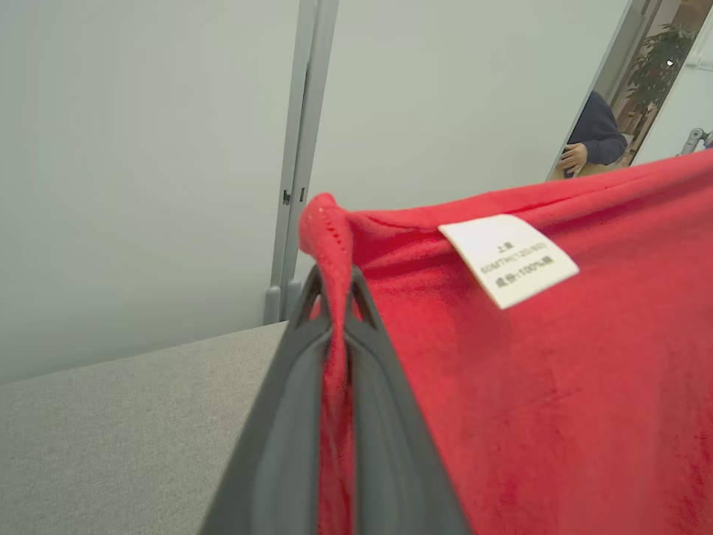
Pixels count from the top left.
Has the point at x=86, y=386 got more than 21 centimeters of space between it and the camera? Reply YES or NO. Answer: YES.
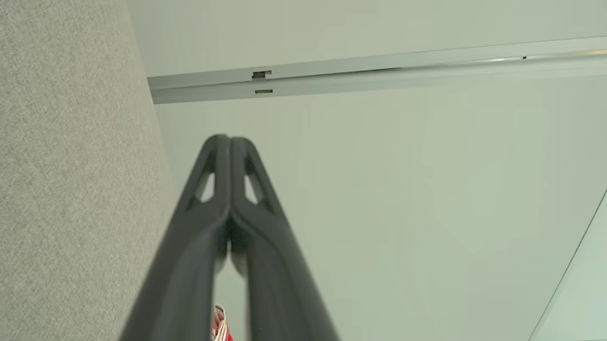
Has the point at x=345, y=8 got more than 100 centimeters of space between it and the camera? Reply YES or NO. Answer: NO.
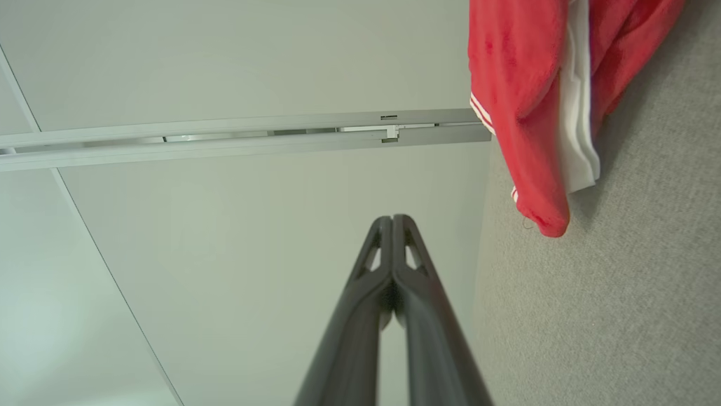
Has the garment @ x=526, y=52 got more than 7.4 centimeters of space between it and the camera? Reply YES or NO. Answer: YES.
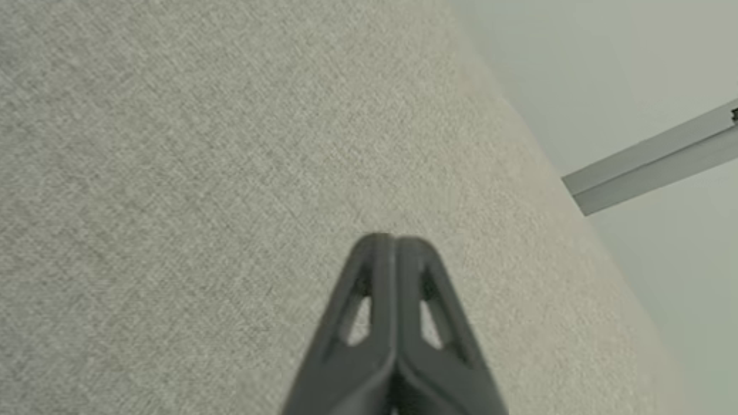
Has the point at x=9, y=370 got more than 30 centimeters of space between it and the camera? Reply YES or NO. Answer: NO.
